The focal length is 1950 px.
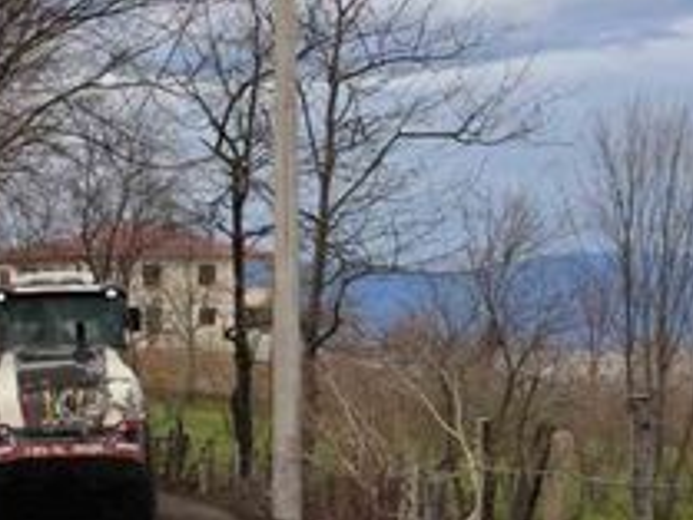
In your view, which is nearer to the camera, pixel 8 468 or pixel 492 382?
pixel 8 468

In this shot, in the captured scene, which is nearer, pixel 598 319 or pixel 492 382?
pixel 492 382

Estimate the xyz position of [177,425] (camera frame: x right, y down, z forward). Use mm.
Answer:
(-4001, 3940, 46339)

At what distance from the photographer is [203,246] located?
5819cm

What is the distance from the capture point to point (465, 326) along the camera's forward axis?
44.0 metres

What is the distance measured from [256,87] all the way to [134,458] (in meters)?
18.2

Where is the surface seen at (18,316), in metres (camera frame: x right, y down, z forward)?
(-4.63, 0.81, 27.37)

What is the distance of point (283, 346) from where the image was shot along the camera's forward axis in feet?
86.6

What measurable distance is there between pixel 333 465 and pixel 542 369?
16.9 metres

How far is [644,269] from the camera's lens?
55.8 m

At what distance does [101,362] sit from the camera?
26141 millimetres

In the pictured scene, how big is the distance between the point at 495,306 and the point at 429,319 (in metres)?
1.97

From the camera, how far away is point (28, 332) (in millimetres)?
27271

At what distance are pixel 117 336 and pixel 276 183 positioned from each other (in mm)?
3173

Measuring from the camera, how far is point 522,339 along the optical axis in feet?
145

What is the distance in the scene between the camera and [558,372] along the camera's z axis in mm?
42754

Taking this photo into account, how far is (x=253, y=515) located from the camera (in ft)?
99.7

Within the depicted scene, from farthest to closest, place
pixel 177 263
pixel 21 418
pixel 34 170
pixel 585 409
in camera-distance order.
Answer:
1. pixel 177 263
2. pixel 585 409
3. pixel 34 170
4. pixel 21 418

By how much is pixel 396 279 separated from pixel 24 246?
10596mm

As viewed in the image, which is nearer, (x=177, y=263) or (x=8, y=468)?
(x=8, y=468)

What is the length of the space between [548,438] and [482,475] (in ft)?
2.08

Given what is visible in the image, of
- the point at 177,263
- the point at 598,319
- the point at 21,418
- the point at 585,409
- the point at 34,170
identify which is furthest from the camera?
the point at 177,263

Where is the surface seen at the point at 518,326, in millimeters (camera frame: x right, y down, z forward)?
(3830, 1482, 45034)
